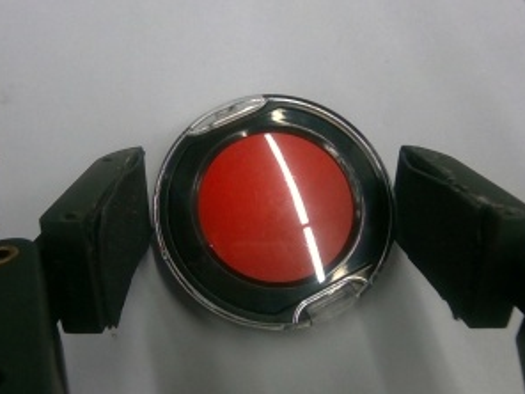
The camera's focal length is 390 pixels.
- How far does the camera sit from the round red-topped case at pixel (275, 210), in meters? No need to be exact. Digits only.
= 0.09
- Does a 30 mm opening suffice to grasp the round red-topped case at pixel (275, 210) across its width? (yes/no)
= No
